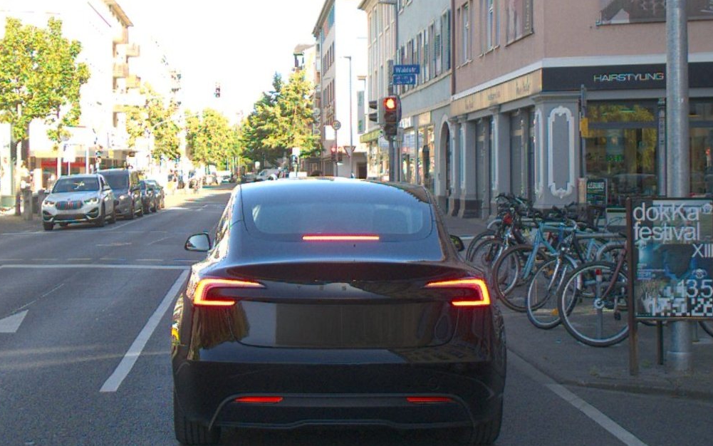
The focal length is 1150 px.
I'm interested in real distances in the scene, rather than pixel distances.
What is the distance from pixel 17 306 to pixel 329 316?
8.38 metres

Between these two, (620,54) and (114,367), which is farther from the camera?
(620,54)

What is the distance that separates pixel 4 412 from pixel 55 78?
3800 centimetres

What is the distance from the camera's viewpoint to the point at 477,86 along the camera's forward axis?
3529cm

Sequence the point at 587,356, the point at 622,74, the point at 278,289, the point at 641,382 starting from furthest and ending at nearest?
the point at 622,74
the point at 587,356
the point at 641,382
the point at 278,289

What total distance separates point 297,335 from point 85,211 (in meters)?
29.3

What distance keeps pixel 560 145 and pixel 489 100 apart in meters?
6.40

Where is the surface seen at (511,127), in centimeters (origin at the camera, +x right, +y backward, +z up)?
(436, -3256, 256)

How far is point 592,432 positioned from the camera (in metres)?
6.90

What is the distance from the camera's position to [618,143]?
3149 cm

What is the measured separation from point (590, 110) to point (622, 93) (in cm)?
89

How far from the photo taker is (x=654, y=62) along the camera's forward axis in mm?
26780

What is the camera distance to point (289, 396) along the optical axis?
5.70 m

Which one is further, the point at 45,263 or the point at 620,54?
the point at 620,54

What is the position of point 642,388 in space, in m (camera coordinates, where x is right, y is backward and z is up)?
(2.02, -8.33, -1.12)

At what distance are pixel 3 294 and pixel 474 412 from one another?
10.1 meters

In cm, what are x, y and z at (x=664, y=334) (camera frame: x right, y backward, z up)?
(242, -920, -83)

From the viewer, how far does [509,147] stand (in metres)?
32.6

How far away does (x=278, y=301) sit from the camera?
227 inches

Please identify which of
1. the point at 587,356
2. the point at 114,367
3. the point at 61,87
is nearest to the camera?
the point at 114,367

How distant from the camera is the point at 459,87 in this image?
128ft

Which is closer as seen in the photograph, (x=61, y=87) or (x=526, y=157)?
(x=526, y=157)

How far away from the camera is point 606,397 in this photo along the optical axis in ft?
26.0
